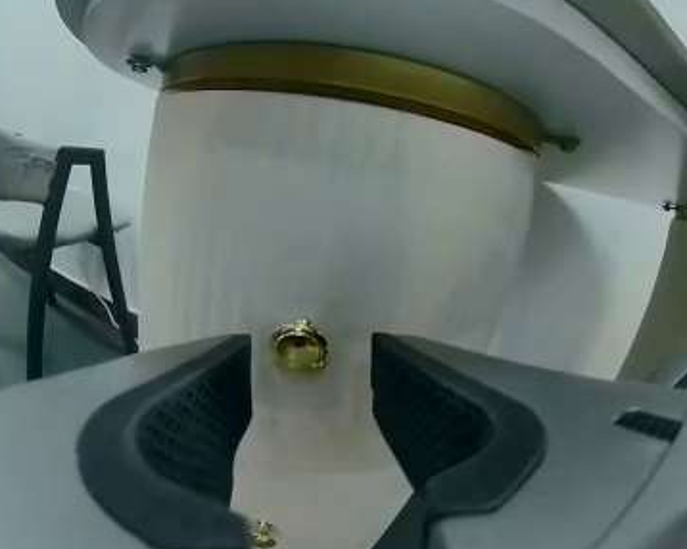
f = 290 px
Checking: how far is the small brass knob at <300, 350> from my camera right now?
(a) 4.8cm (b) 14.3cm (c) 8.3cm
(b)
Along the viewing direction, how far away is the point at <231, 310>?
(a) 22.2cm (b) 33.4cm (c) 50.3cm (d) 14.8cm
(d)
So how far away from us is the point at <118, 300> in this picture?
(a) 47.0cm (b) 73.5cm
(b)
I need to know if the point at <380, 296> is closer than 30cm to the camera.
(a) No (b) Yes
(b)
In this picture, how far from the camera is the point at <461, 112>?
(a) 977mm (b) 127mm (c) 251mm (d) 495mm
(b)
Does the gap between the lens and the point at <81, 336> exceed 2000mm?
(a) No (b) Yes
(a)
